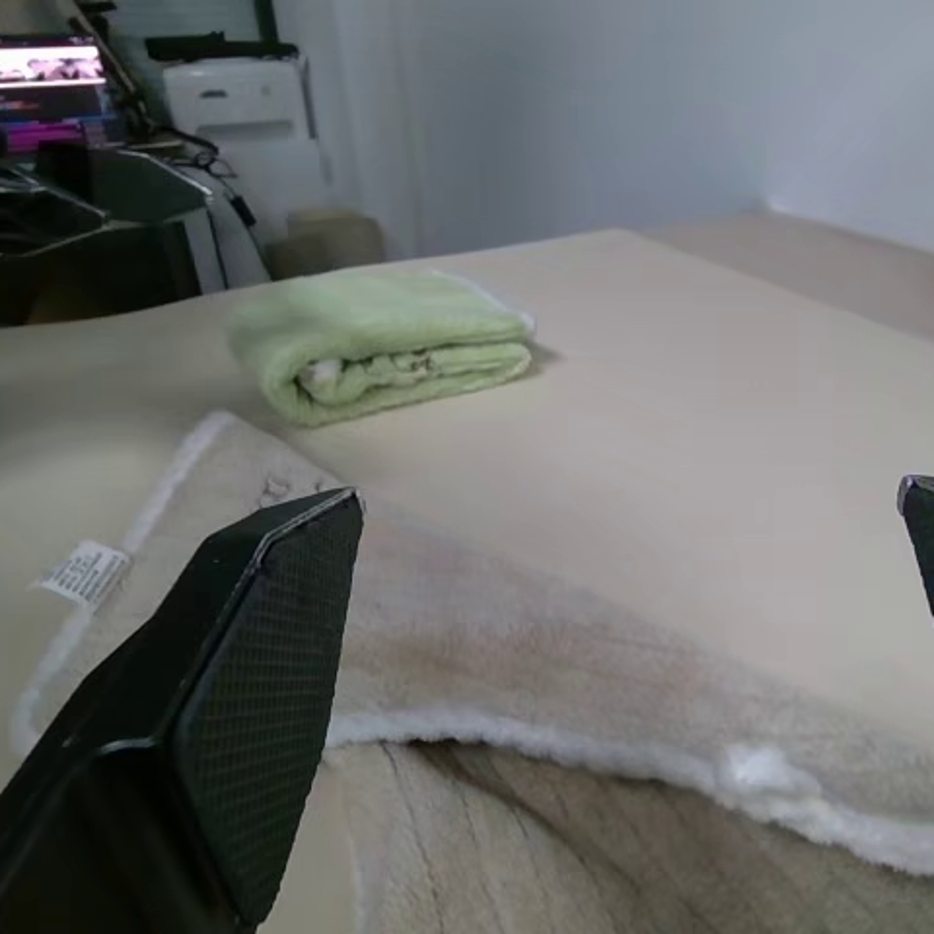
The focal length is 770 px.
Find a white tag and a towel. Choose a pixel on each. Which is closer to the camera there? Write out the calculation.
White tag: at (94, 565), depth: about 30.7 cm
Towel: at (341, 345), depth: about 40.8 cm
Depths: 30.7 < 40.8
Closer: white tag
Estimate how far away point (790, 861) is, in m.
0.187
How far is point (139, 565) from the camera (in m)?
0.303
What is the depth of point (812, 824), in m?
0.176
